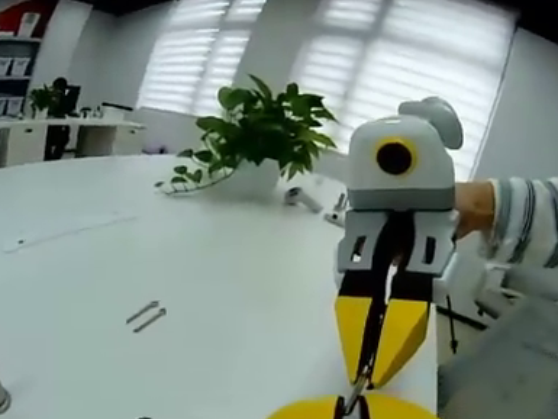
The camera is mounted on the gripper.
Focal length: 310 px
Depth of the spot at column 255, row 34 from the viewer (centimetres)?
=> 289.2
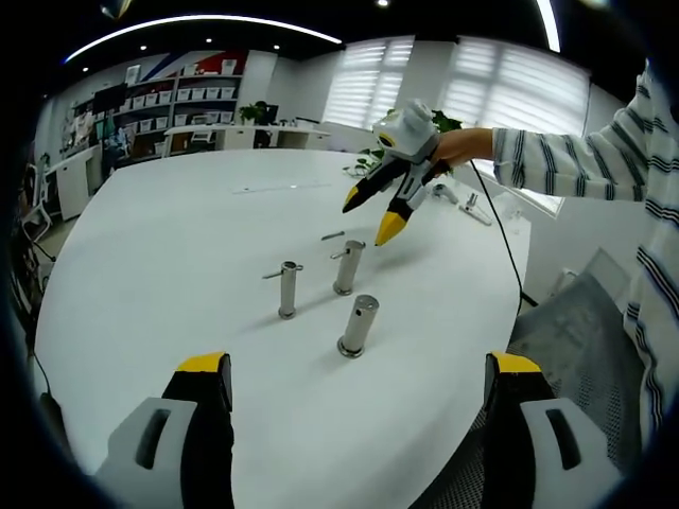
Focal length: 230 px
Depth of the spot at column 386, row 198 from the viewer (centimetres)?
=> 66.0
